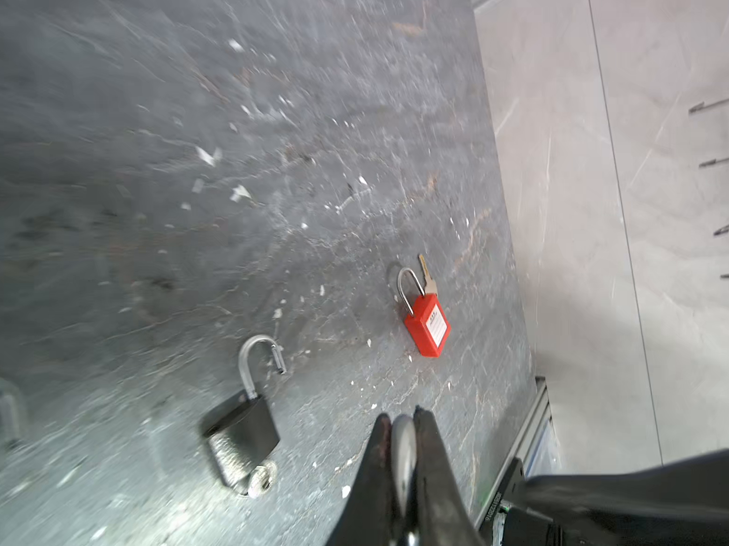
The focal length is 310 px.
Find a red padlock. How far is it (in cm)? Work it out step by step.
Location: (427, 323)
Endpoints: (404, 319), (439, 304)
Apparent span = √((439 − 404)² + (319 − 304)²) = 38 px
Physical span ≈ 3.8 cm
Distance from the camera = focal length × physical span / apparent span = 310 × 3.8 / 38 = 31.0 cm
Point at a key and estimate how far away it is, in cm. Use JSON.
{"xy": [427, 276], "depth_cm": 34.0}
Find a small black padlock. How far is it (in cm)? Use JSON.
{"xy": [240, 438], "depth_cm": 16.1}
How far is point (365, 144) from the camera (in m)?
0.288
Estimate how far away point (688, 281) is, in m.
0.498
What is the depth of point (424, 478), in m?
0.067
